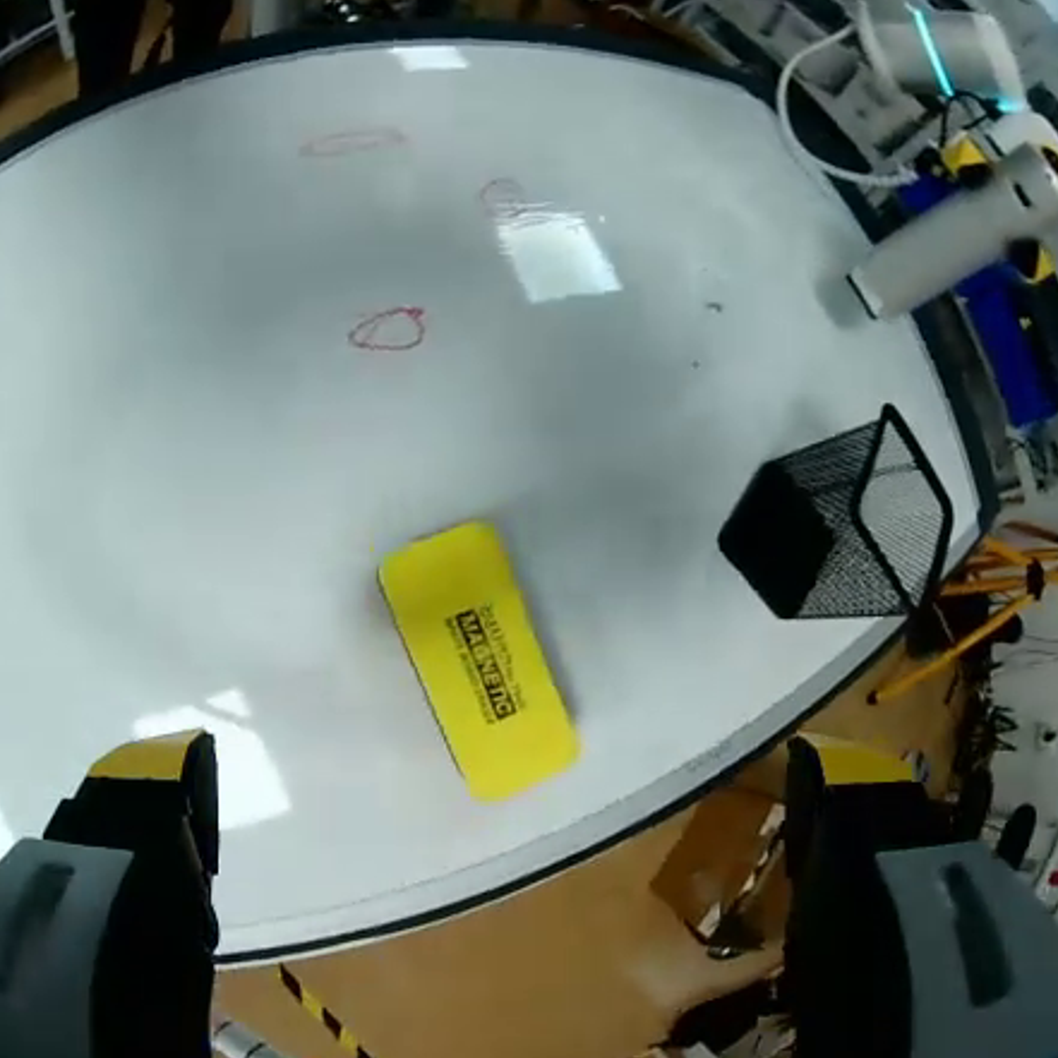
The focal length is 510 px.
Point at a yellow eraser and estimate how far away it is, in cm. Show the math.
Location: (449, 586)
Edge pixels: (423, 683), (535, 640)
Size in pixels = √((535 - 423)² + (683 - 640)²) = 120 px
Actual size ≈ 4.7 cm
Distance = focal length × actual size / size in pixels = 510 × 4.7 / 120 = 20.0 cm
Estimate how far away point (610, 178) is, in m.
0.289
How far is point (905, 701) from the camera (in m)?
1.307
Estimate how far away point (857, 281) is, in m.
0.255
